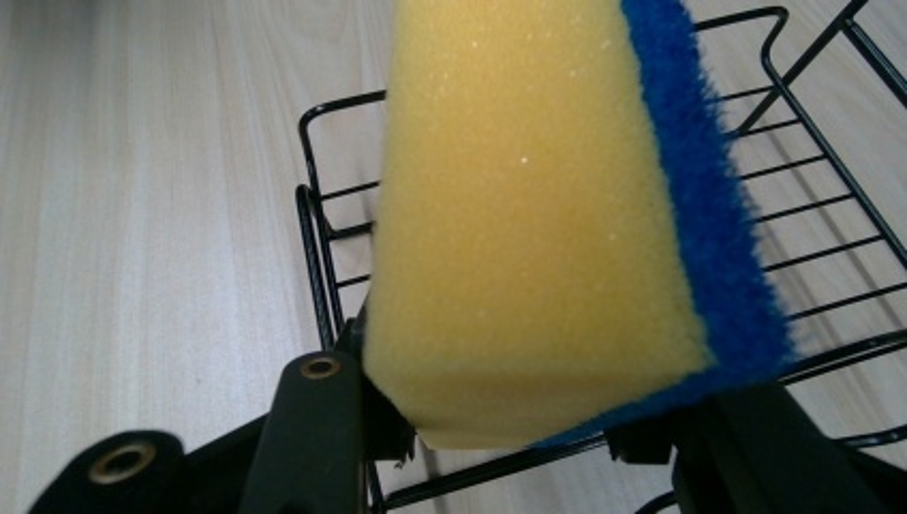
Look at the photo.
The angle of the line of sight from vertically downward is 23°.
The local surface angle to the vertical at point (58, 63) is 90°.
